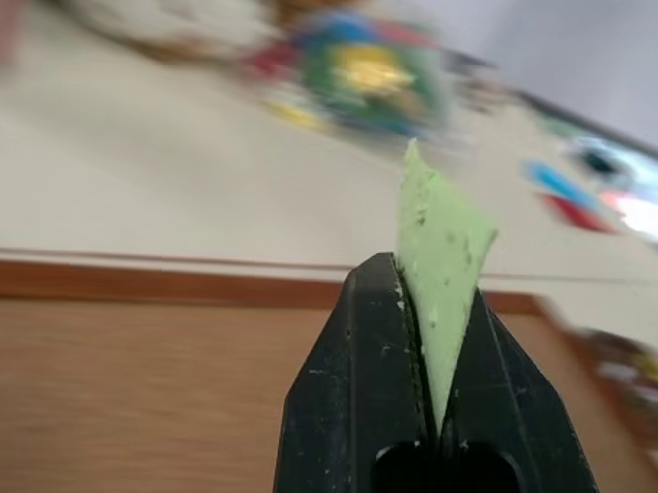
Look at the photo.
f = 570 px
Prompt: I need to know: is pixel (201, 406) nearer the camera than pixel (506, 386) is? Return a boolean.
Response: False

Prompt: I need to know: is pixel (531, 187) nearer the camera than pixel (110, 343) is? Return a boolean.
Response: False

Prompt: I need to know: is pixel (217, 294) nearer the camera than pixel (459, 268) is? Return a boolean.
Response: False

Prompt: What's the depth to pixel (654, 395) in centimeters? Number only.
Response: 37.8

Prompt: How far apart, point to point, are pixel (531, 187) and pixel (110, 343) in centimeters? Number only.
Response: 50.1

